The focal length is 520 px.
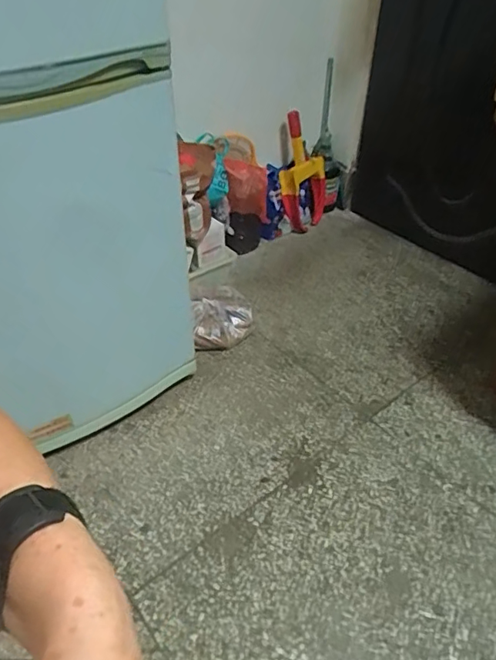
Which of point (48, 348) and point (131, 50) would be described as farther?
point (48, 348)

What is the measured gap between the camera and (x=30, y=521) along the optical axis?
0.268 metres

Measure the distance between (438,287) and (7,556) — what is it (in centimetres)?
157.3

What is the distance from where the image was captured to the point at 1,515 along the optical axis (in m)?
0.273

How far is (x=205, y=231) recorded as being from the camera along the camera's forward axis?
1516mm

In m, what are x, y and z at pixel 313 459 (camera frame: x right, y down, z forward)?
(0.156, 0.308, 1.221)

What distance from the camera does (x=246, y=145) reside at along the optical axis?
1654 millimetres

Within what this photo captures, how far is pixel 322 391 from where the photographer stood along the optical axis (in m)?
1.379

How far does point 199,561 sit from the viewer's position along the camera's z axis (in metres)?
1.035

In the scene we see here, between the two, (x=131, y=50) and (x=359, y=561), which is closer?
(x=131, y=50)

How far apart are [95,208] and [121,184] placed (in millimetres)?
104

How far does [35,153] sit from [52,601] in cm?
112.6

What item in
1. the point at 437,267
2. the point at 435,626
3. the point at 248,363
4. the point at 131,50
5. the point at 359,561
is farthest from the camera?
the point at 437,267

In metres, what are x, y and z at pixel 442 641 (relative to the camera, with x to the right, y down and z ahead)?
(0.350, 0.562, 0.926)

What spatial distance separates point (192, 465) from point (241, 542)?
22.1 centimetres

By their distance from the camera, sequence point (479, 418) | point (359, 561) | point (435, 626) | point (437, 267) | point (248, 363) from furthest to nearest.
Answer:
point (437, 267), point (248, 363), point (479, 418), point (359, 561), point (435, 626)

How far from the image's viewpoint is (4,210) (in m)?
1.242

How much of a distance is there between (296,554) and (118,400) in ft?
1.881

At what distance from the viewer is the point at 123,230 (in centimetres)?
116.8

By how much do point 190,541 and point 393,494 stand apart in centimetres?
45.6

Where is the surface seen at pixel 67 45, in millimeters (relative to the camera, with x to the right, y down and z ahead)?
(-303, -479, 864)

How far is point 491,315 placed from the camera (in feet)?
4.518

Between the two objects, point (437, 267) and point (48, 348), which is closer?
point (48, 348)
